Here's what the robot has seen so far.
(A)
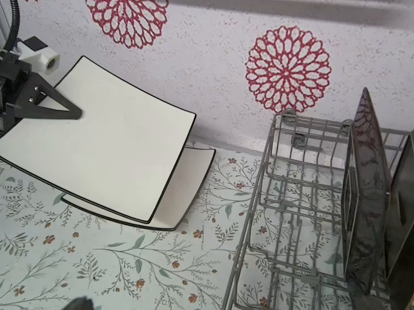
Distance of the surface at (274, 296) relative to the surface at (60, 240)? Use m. approximately 0.338 m
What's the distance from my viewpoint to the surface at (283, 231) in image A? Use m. approximately 0.456 m
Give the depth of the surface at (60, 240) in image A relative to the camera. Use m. approximately 0.460 m
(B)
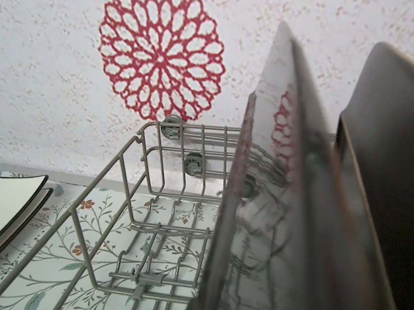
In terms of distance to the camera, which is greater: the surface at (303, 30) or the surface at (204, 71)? the surface at (204, 71)
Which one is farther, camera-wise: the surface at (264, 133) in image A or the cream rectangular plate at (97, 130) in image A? the surface at (264, 133) in image A
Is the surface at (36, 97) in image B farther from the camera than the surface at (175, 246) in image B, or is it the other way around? the surface at (36, 97) in image B
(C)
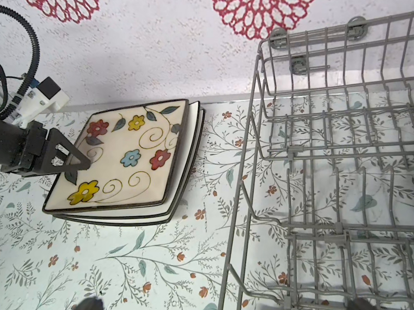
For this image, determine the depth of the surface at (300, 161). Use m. approximately 0.401 m
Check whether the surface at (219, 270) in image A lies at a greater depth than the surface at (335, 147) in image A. no
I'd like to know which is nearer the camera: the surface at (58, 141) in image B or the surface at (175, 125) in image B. the surface at (175, 125) in image B
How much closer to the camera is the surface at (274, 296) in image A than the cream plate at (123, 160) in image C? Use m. 0.104 m
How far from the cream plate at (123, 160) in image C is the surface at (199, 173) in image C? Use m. approximately 0.132 m
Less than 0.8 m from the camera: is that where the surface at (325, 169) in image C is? yes
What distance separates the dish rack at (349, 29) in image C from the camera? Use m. approximately 0.422 m
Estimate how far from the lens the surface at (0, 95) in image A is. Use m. approximately 0.376 m
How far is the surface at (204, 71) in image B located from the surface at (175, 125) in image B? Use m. approximately 0.077 m
